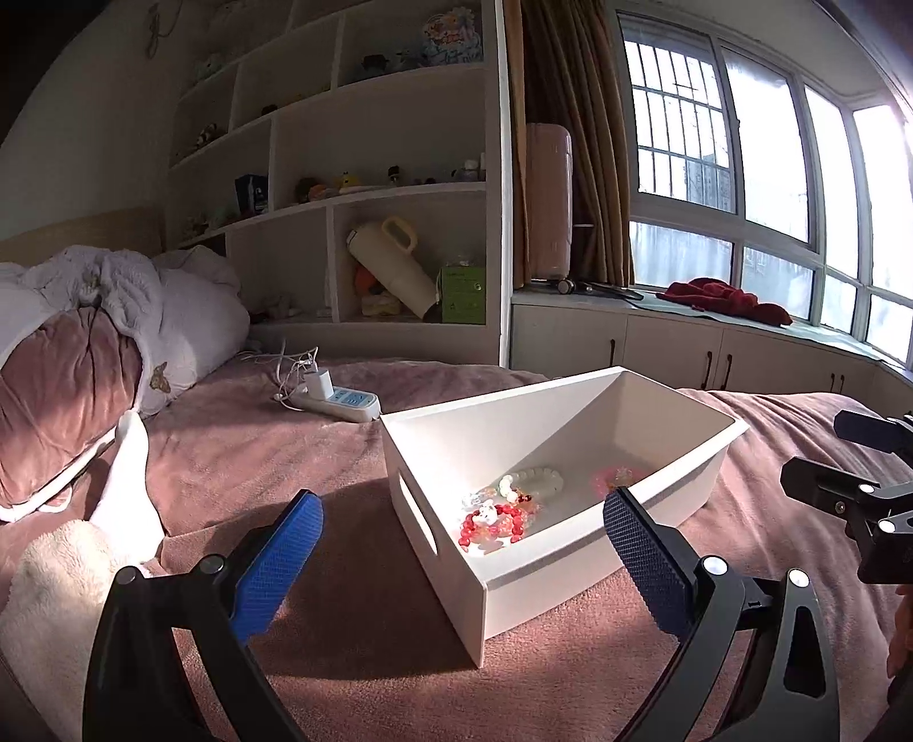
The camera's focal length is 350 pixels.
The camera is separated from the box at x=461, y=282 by 69 centimetres.
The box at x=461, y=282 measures 9 centimetres across.
